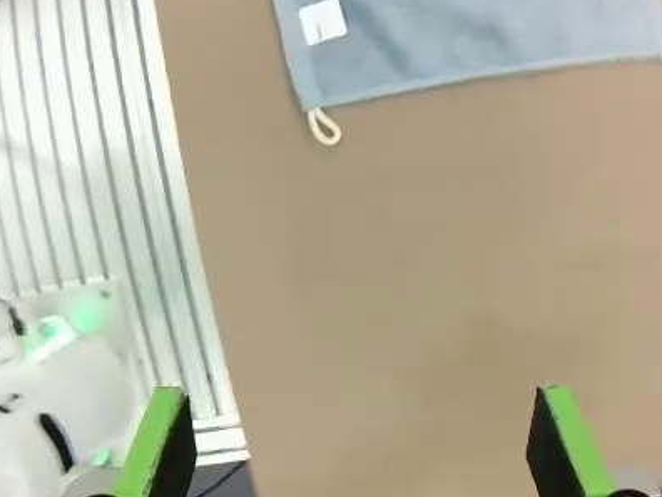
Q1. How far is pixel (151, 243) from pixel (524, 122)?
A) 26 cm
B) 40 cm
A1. B

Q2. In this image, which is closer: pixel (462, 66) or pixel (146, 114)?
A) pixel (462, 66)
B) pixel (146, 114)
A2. A

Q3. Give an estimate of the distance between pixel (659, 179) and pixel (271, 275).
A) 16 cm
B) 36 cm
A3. B

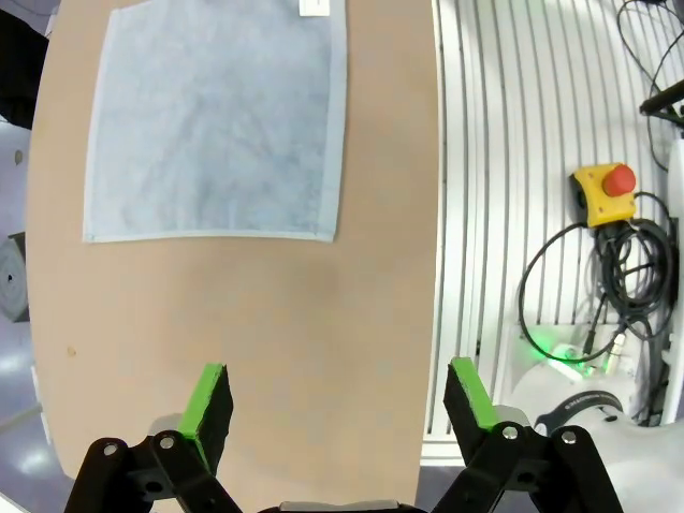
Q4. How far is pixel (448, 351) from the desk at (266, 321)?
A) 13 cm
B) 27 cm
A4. B

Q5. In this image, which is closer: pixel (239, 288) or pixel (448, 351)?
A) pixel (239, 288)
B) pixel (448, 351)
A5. A

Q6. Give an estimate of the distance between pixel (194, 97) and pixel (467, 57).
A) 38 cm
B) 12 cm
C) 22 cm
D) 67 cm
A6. A

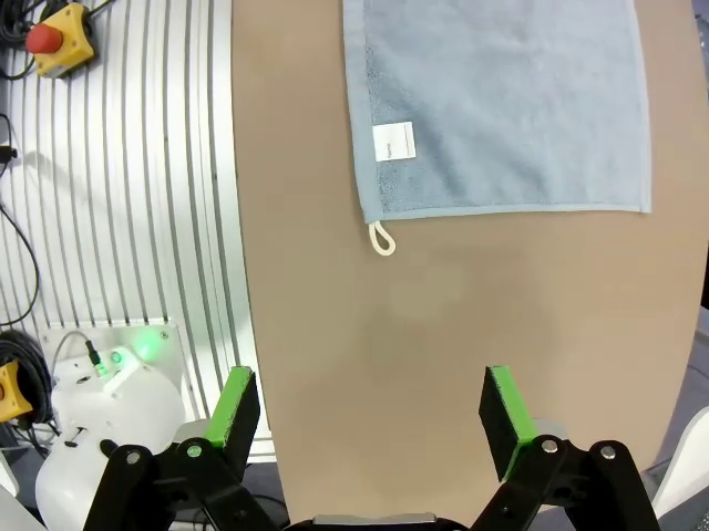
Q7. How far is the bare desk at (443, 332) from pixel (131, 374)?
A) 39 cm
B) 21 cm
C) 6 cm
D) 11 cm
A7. A

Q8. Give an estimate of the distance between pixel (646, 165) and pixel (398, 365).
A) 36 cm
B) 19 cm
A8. A

